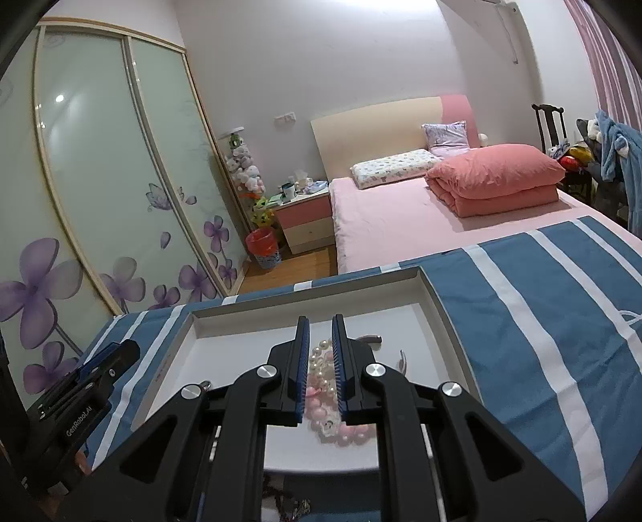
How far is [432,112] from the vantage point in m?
1.69

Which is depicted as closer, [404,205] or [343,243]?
[343,243]

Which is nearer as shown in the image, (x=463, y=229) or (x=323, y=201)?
(x=463, y=229)

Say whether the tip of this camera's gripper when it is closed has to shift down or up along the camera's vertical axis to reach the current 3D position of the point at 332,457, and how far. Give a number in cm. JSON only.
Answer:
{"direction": "down", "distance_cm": 11.6}

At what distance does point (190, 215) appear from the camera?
1494 mm

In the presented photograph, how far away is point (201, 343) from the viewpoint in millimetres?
312

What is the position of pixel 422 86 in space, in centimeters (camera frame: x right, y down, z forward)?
(88.5, -151.9, 164.3)

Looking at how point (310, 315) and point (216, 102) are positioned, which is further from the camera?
point (216, 102)

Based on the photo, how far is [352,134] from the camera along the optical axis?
1859mm

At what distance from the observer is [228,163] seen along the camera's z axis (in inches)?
72.97

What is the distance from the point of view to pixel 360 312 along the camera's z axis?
0.930ft

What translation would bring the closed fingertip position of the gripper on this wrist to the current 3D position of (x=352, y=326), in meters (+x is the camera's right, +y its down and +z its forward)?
(0.034, 0.037, 0.141)

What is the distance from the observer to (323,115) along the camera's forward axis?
1.84 metres

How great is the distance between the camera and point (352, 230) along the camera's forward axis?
47.03 inches

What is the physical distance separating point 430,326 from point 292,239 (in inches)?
73.76

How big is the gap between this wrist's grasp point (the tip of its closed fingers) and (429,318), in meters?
0.16

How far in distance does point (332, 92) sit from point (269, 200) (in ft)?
3.55

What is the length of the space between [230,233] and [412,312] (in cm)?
197.8

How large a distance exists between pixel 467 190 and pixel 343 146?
50.43 inches

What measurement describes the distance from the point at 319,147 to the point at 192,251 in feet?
4.26

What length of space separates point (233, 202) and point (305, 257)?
87.2cm

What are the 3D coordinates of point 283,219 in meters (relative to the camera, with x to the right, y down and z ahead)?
(-0.304, -0.335, 1.969)

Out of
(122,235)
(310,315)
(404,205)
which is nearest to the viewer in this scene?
(310,315)

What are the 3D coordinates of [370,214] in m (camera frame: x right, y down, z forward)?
(0.260, -0.246, 1.287)

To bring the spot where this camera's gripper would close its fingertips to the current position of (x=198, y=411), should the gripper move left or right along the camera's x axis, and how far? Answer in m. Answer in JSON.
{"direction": "left", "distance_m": 0.037}

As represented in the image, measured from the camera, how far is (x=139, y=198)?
1.06 meters

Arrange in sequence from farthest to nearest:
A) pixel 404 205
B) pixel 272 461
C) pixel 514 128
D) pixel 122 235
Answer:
pixel 514 128, pixel 404 205, pixel 122 235, pixel 272 461
